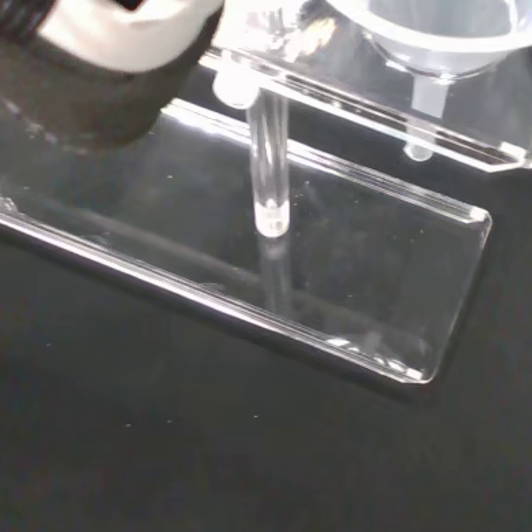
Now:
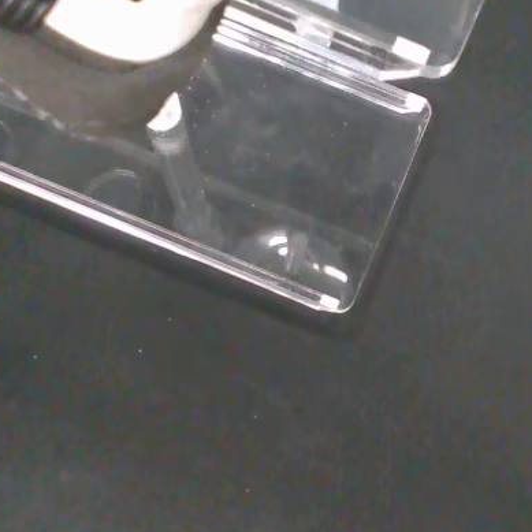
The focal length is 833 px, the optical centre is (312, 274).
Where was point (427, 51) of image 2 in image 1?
[523, 150]
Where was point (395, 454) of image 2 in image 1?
[475, 504]
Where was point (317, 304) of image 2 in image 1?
[403, 376]
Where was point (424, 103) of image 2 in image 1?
[485, 214]
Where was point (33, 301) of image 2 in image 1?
[168, 373]
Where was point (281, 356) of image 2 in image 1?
[374, 419]
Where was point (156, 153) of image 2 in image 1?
[264, 259]
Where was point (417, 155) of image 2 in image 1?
[481, 256]
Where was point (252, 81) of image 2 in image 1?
[344, 198]
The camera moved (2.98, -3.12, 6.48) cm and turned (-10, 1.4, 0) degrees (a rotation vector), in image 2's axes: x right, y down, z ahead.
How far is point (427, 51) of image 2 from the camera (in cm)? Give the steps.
Same point in image 1: (523, 150)
Lens distortion: small
Corrected for the turn = (523, 150) rotated by (10, -1.4, 0) degrees = (510, -3)
Parallax in x = 510 − 427 = 83 px
Pixels from centre = 510 − 312 = 198 px
Depth = (focal length × move right − pixels from centre × move ahead) ÷ parallax = (833 × 2.98 − 198 × 6.48) ÷ 83 = (2482.34 − 1283.04) ÷ 83 = 1199.3 ÷ 83 = 14.4 cm
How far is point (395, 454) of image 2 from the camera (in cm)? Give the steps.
Same point in image 1: (475, 504)
Lens distortion: small
Corrected for the turn = (475, 504) rotated by (10, -1.4, 0) degrees = (449, 353)
Parallax in y = 353 − 454 = -101 px
Pixels from centre = 353 − 274 = 79 px
Depth = (focal length × move down − pixels from centre × move ahead) ÷ parallax = (833 × (-3.12) − 79 × 6.48) ÷ (-101) = (-2598.96 − 511.92) ÷ (-101) = -3110.88 ÷ (-101) = 30.8 cm
